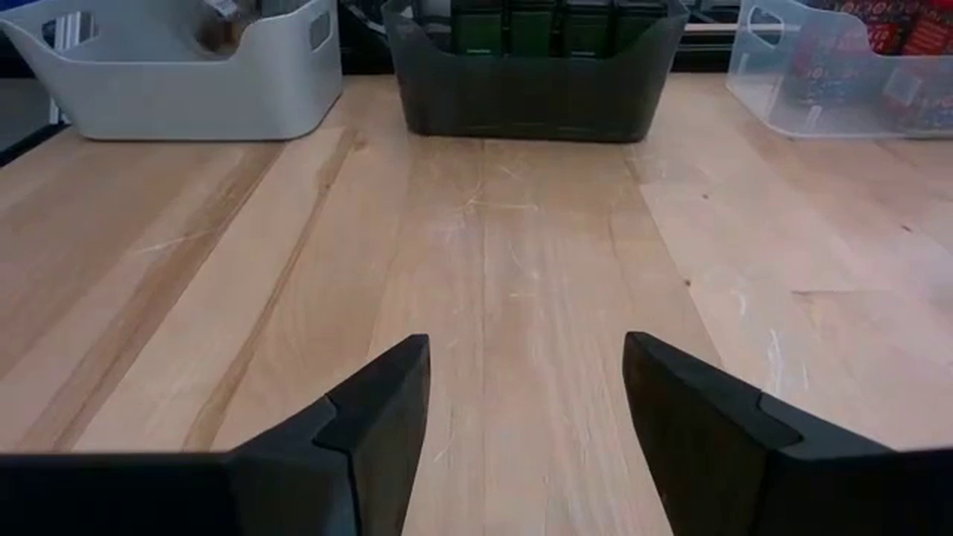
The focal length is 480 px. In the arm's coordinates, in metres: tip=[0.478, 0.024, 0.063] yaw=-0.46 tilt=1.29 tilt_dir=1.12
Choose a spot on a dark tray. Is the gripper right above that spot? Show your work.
Dark tray: pixel (581, 99)
Spot straight below the gripper: (521, 498)
Gap right in the picture ≈ 0.056 m
Gap up in the picture ≈ 0.245 m
Picture right, in the arm's axes = (cos(yaw), sin(yaw)) = (cos(-0.46), sin(-0.46)) = (0.896, -0.444)
Picture up, in the arm's axes = (-sin(yaw), cos(yaw)) = (0.444, 0.896)
Move = gap right × picture right + gap up × picture up = 0.056 × (0.896, -0.444) + 0.245 × (0.444, 0.896) = (0.159, 0.195) m
Target = tip + move = (0.478, 0.024) + (0.159, 0.195) = (0.637, 0.219) m
Distance to move = √(0.159² + 0.195²) = 0.252 m
Lined up (within 0.02 m)? 0.252 ≥ 0.02, so no
